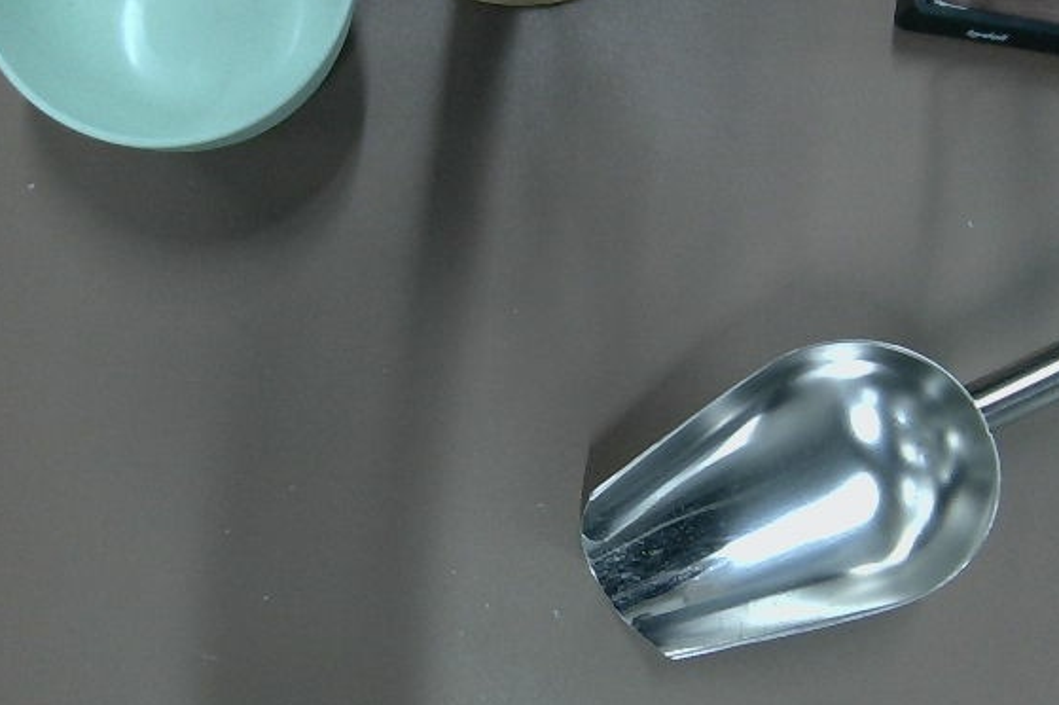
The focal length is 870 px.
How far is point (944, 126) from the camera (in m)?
0.35
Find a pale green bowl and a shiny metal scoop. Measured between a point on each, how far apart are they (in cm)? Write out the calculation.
Pale green bowl: pixel (163, 18), depth ≈ 35.0 cm
Shiny metal scoop: pixel (796, 493), depth ≈ 32.9 cm
Offset in the image plane ≈ 31.0 cm
Depth offset = 35.0 - 32.9 = 2.1 cm
Straight-line distance = √(offset in the image plane² + depth offset²) = √(31.0² + 2.1²) = 31.1 cm
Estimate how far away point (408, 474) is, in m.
0.35
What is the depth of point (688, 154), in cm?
35.2
